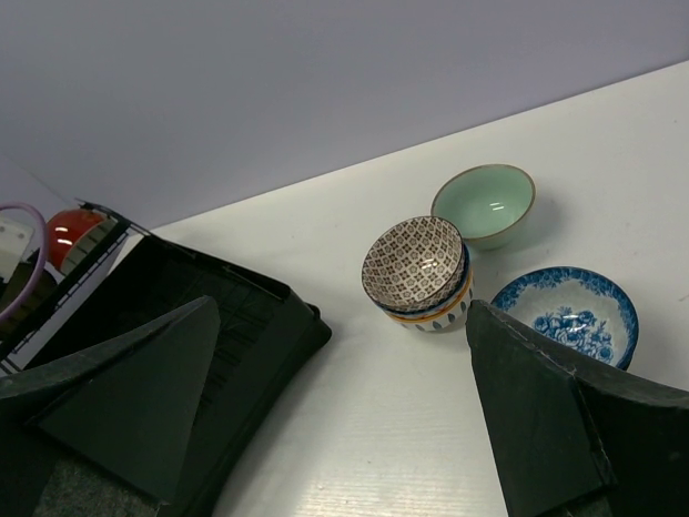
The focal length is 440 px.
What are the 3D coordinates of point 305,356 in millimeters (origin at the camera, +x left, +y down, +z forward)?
(47, 120, 539)

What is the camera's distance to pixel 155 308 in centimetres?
73.6

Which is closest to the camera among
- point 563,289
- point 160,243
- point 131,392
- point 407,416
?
point 131,392

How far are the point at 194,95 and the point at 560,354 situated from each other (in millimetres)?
738

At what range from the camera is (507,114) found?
663 mm

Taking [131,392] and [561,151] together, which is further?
[561,151]

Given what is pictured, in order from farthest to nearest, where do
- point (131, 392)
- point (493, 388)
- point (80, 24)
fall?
1. point (80, 24)
2. point (493, 388)
3. point (131, 392)

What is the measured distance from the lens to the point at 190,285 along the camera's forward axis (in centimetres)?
73.2

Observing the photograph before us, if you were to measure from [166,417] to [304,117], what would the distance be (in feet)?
2.164

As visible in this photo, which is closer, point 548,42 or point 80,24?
point 548,42

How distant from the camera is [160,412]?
109 millimetres

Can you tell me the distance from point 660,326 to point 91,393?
0.459m

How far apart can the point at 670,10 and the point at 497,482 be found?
593mm

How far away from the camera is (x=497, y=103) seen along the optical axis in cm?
65.2

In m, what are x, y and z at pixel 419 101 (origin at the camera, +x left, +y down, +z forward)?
(-0.116, -0.241, 0.665)

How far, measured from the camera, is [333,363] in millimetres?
538

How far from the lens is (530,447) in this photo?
93 mm

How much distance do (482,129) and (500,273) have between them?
0.282 m

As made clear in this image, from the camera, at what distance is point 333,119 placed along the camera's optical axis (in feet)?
2.330

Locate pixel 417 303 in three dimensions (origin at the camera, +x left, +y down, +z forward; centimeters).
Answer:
(-7.3, 4.4, 43.3)

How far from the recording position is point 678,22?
53.6 cm

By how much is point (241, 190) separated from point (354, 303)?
40.4 cm

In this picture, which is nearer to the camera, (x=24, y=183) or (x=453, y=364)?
(x=453, y=364)
